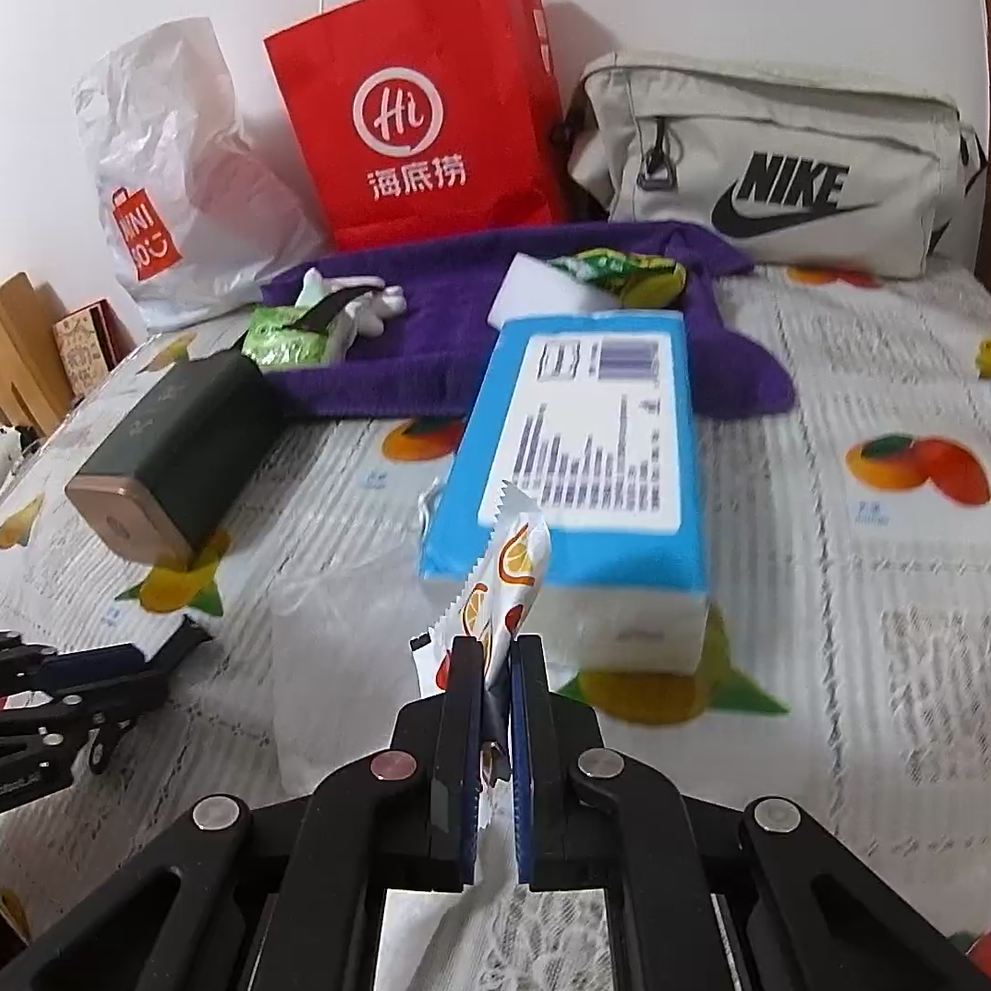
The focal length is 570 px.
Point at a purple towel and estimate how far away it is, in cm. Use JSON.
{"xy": [425, 368], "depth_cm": 30.4}
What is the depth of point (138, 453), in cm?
25.5
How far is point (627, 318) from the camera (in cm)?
25.0
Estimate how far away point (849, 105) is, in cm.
30.2
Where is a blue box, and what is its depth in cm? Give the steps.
Location: (584, 415)
Opposite edges: (444, 488), (698, 493)
Apparent size = sqrt((698 - 444)^2 + (493 - 488)^2) = 254 px
Real size: about 8.6 cm
Depth = focal length * real size / apparent size = 570 * 8.6 / 254 = 19.3 cm
